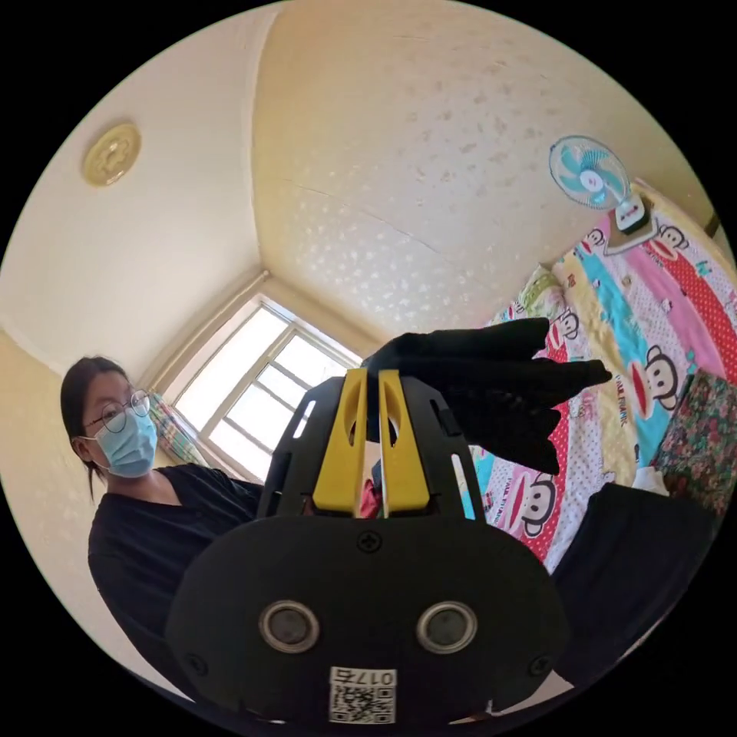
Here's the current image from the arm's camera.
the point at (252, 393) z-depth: 214 cm
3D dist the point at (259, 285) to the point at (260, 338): 67 cm
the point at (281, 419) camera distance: 211 cm
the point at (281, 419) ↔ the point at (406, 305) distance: 165 cm
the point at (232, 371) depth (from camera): 218 cm
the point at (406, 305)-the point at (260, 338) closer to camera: the point at (406, 305)
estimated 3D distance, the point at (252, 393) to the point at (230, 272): 137 cm
